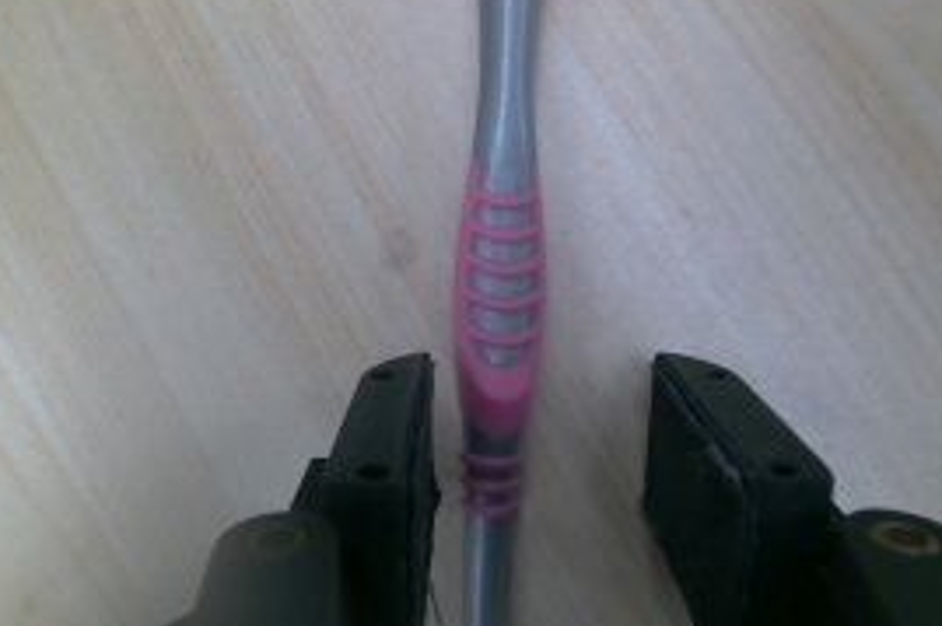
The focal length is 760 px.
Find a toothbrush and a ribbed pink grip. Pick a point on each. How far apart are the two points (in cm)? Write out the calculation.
Toothbrush: pixel (499, 253), depth ≈ 11.2 cm
Ribbed pink grip: pixel (499, 347), depth ≈ 11.2 cm
Gap in the image plane ≈ 1.4 cm
Depth gap = 11.2 − 11.2 = 0.0 cm
Distance = √(gap in the image plane² + depth gap²) = √(1.4² + 0.0²) = 1.4 cm
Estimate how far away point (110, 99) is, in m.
0.124
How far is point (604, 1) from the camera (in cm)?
11.8
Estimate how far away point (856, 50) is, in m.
0.113
